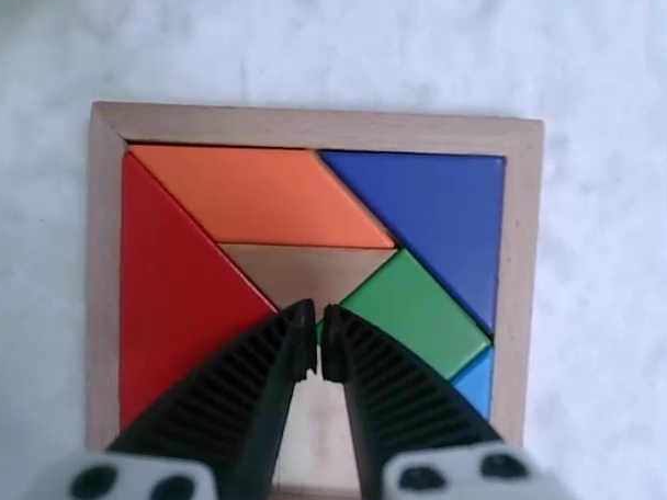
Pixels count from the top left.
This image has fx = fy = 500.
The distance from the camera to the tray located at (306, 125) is 129mm.
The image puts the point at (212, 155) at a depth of 130mm.
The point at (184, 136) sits 130mm from the camera.
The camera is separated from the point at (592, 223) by 138mm.
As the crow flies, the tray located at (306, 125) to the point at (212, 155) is 26mm.
